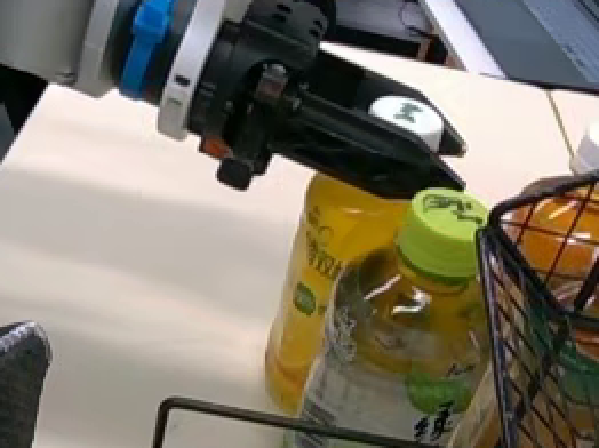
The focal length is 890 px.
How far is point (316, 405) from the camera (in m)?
0.332
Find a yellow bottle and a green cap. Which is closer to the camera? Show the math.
Yellow bottle: pixel (346, 222), depth ≈ 34.1 cm
Green cap: pixel (444, 218), depth ≈ 28.4 cm
Depths: 28.4 < 34.1
Closer to the camera: green cap
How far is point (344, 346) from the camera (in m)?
0.311
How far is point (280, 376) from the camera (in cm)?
40.5
